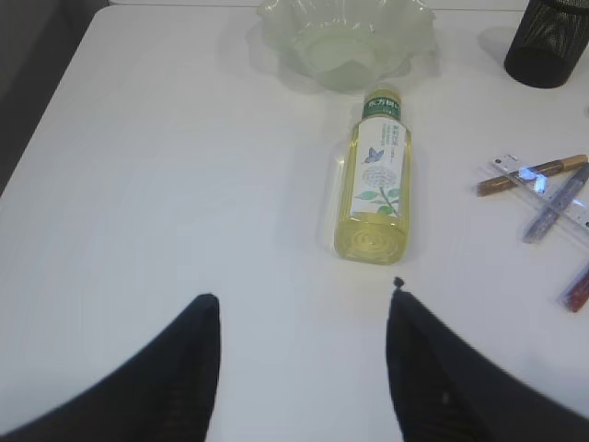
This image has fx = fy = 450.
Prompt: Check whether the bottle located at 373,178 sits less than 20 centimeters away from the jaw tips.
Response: no

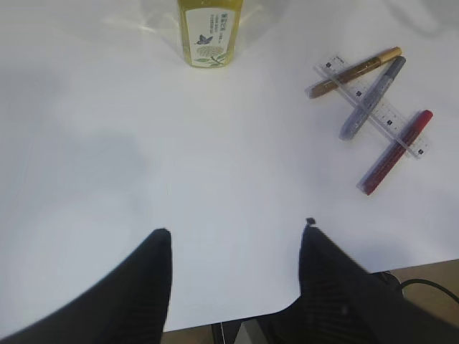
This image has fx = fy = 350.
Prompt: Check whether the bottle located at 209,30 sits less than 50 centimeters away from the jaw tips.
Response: yes

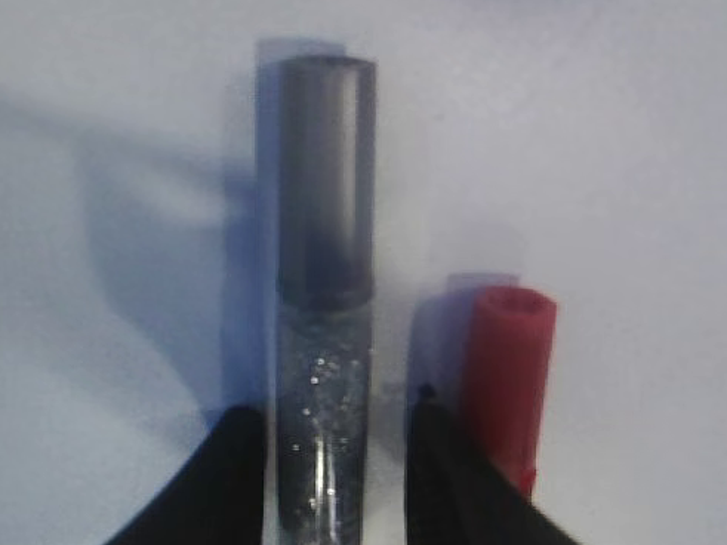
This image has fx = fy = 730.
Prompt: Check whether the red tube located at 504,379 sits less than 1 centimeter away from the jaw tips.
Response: no

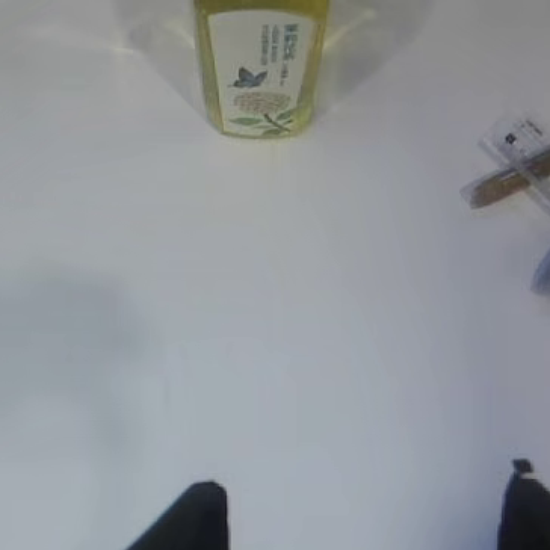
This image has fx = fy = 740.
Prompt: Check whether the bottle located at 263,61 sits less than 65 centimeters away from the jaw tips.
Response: yes

